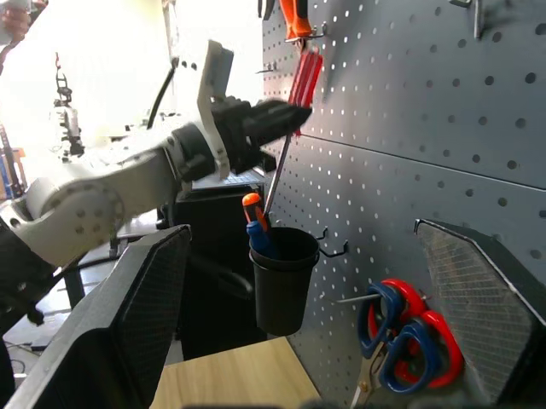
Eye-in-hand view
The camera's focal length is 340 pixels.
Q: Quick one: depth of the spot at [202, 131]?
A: 27.6 centimetres
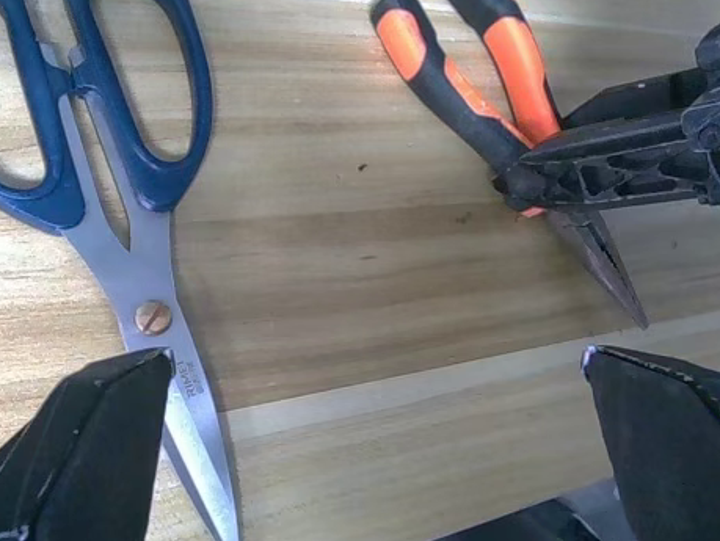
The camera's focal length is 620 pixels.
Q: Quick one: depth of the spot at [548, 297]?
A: 23.9 centimetres
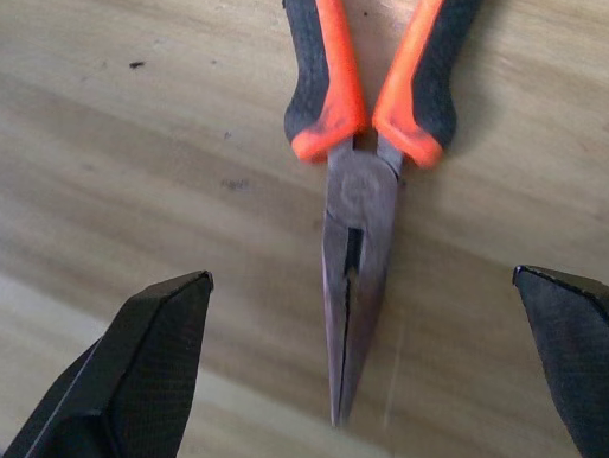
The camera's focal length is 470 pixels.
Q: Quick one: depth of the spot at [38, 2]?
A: 13.8 centimetres
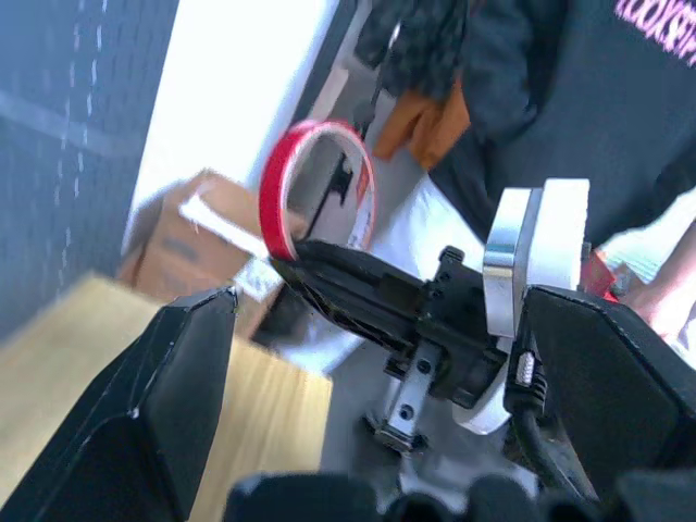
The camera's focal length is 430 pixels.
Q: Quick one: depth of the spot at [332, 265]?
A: 18.5 centimetres
